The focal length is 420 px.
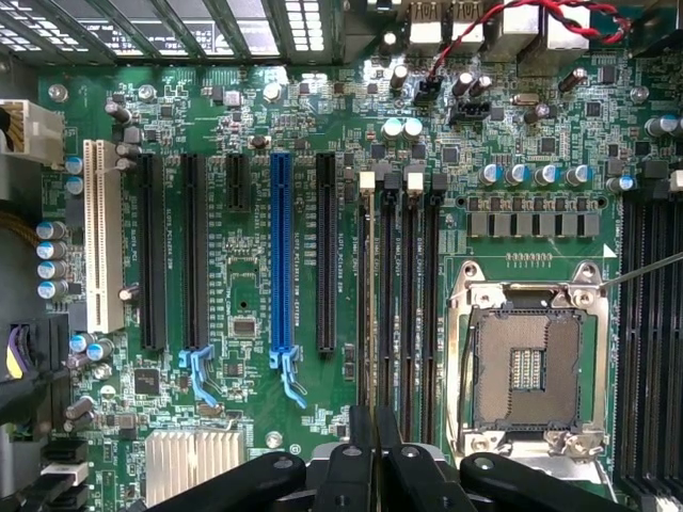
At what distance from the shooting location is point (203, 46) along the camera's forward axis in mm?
185

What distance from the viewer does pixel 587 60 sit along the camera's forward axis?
7.68 inches

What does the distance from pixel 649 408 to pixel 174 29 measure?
0.272 meters

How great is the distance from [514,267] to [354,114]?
0.105 meters

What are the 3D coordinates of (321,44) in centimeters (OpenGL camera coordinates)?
(-0.8, 9.2, -17.7)

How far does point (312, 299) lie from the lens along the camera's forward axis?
201mm

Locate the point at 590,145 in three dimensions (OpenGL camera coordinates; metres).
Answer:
(0.118, 0.055, -0.197)

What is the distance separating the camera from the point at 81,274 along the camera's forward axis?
20.0 cm

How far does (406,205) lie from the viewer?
196 mm

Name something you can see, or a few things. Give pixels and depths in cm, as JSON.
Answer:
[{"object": "CPU socket", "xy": [528, 368], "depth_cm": 20.0}, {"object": "finned silver heatsink", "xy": [193, 464], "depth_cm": 19.8}, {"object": "motherboard", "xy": [247, 309], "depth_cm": 20.1}]

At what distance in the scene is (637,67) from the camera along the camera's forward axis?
0.195 m

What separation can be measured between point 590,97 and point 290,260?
6.33 inches

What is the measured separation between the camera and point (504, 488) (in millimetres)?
93

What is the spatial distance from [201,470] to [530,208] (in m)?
0.200

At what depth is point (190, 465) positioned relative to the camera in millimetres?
198
